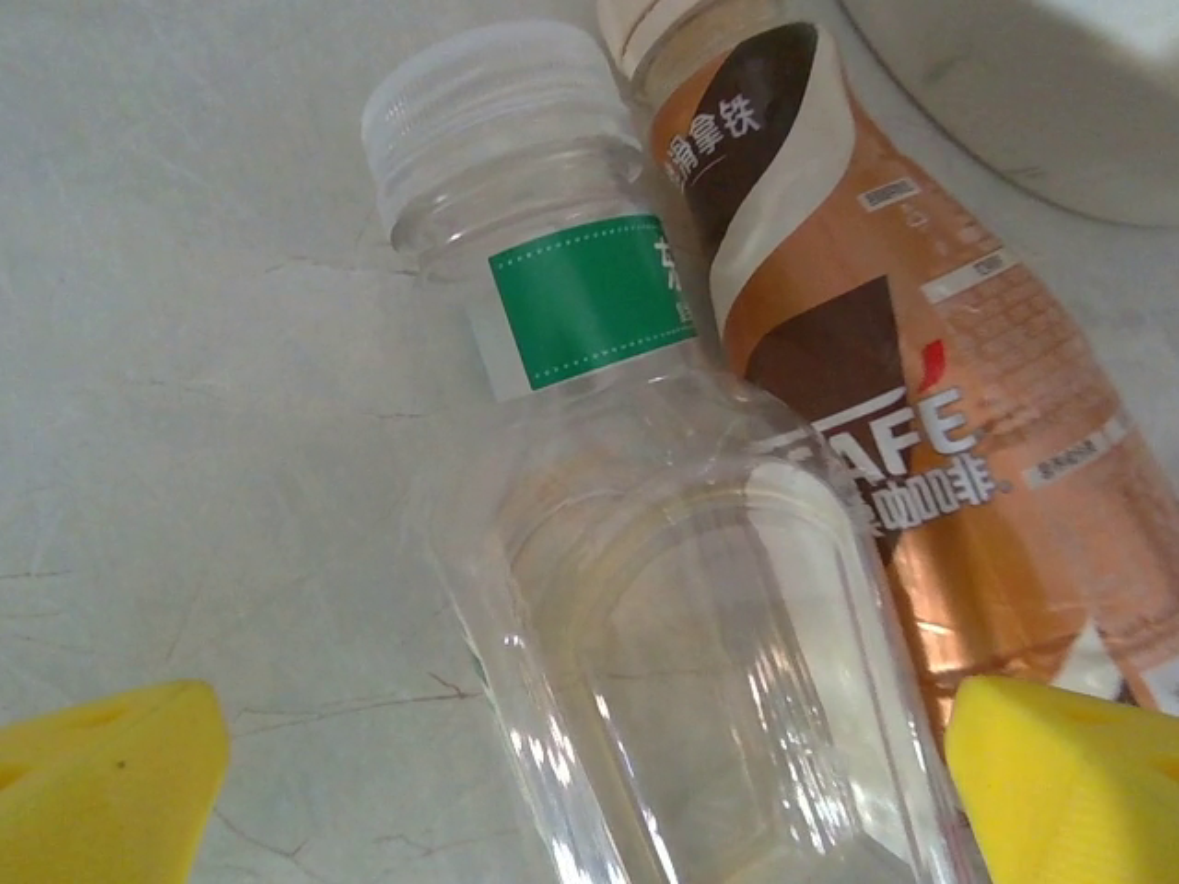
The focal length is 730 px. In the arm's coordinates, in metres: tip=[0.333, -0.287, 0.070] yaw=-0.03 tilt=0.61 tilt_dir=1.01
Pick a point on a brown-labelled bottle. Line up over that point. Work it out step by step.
Brown-labelled bottle: pixel (885, 406)
Going straight down, the gripper lands at: (500, 646)
Error right in the image: about 0.048 m
Error up in the image: about 0.041 m
Image right, in the arm's axes = (cos(yaw), sin(yaw)) = (cos(-0.03), sin(-0.03)) = (1.000, -0.030)
Image up, in the arm's axes = (-sin(yaw), cos(yaw)) = (0.030, 1.000)
Move = error right * image right + error up * image up = 0.048 * (1.000, -0.030) + 0.041 * (0.030, 1.000) = (0.049, 0.040) m
New position = tip + move = (0.333, -0.287) + (0.049, 0.040) = (0.382, -0.247) m
Length of the move = sqrt(0.049^2 + 0.040^2) = 0.063 m
Lined up before moving (within 0.02 m)? 0.063 >= 0.02, so no
